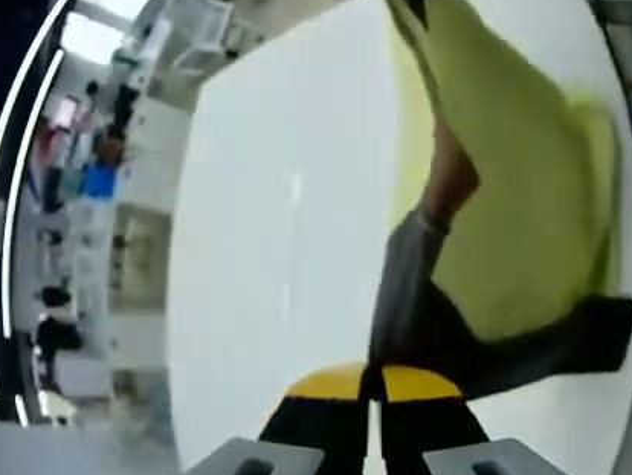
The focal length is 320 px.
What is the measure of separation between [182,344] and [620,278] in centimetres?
104.9

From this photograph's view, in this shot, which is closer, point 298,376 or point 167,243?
point 298,376

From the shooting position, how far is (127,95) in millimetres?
2030

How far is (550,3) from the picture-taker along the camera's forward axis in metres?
0.313

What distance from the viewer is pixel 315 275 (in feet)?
1.859

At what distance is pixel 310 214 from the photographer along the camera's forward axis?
59.3cm

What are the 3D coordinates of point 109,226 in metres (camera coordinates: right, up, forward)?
(-1.500, 0.061, 1.987)

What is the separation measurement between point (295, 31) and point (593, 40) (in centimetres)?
70.6

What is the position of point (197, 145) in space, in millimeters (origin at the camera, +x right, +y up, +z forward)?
(-398, 293, 993)

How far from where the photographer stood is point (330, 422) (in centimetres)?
7.6

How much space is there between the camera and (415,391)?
0.085 metres

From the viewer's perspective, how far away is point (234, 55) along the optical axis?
7.310 feet

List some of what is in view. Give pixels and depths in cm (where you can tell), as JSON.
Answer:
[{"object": "white table", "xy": [266, 220], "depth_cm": 67.9}, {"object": "garment", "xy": [518, 197]}]

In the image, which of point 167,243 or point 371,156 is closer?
point 371,156

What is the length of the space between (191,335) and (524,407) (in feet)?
2.744

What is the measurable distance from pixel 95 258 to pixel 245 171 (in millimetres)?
1810

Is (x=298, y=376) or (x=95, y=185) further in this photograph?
(x=95, y=185)

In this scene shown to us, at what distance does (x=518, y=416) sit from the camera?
30.8 centimetres
